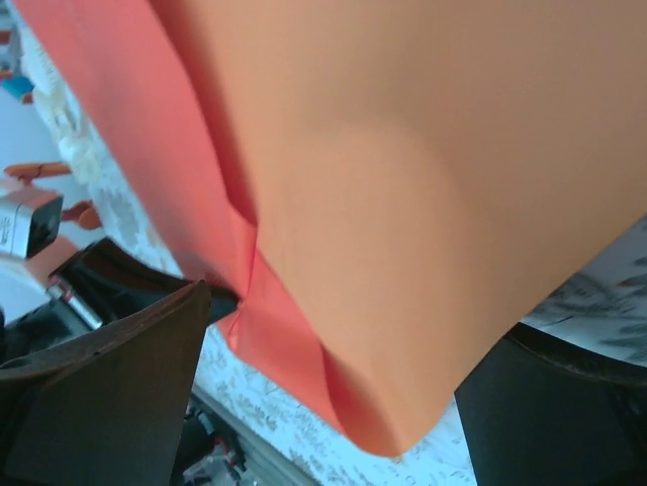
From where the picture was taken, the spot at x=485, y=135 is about 4.9 inches away.
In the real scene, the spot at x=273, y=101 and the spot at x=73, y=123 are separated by 21.7 inches, point to point.
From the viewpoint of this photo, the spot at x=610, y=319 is 4.6 inches away.
